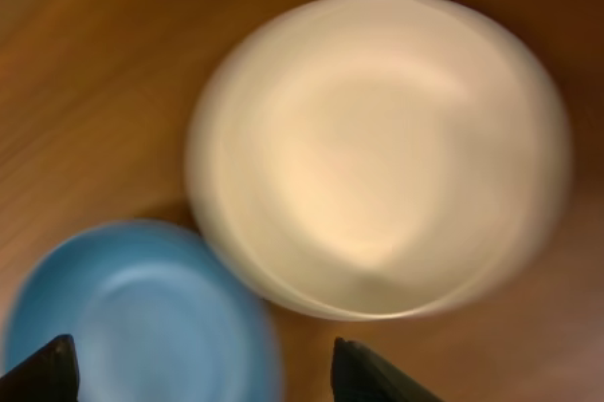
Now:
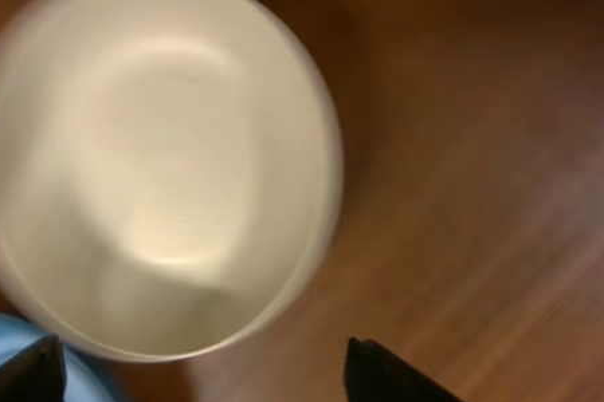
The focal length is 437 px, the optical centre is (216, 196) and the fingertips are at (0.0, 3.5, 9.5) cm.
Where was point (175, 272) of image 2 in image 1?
[337, 251]
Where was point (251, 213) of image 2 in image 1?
[428, 222]
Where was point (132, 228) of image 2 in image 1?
[306, 204]
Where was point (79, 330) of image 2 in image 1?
[260, 262]
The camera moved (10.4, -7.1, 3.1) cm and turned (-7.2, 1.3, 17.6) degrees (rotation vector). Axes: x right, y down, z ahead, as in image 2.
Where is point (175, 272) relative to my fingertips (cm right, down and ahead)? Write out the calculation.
Match in image 1: (337, 251)
Lens distortion: small
Without the rotation = (337, 251) rotated by (7.2, -1.3, -17.6) degrees = (329, 159)
Parallax in x = 329 - 175 = 154 px
Pixels from centre = 329 - 216 = 113 px
Depth = (focal length * move right - pixels from centre * move ahead) / parallax = (437 * 10.4 - 113 * 3.1) / 154 = (4544.8 - 350.3) / 154 = 4194.5 / 154 = 27.2 cm
Right of the camera = (x - centre x) * depth / focal length = (175 - 216) * 27.2 / 437 = -2.6 cm
Down from the camera = (y - centre y) * depth / focal length = (272 - 196) * 27.2 / 437 = 4.7 cm
From the fingertips = (right, down, depth) - fingertips = (-2.6, 4.7, 27.2) - (0.0, 3.5, 9.5) = (-2.6, 1.2, 17.7) cm
If I closed now, would that point be between the fingertips? no
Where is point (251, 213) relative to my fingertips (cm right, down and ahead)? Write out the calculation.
Match in image 1: (428, 222)
Lens distortion: small
Without the rotation = (428, 222) rotated by (7.2, -1.3, -17.6) degrees = (408, 104)
Parallax in x = 408 - 251 = 157 px
Pixels from centre = 408 - 216 = 192 px
Depth = (focal length * move right - pixels from centre * move ahead) / parallax = (437 * 10.4 - 192 * 3.1) / 157 = (4544.8 - 595.2) / 157 = 3949.6 / 157 = 25.2 cm
Right of the camera = (x - centre x) * depth / focal length = (251 - 216) * 25.2 / 437 = 2.0 cm
Down from the camera = (y - centre y) * depth / focal length = (213 - 196) * 25.2 / 437 = 1.0 cm
From the fingertips = (right, down, depth) - fingertips = (2.0, 1.0, 25.2) - (0.0, 3.5, 9.5) = (2.0, -2.5, 15.7) cm
If I closed now, would that point be between the fingertips? no
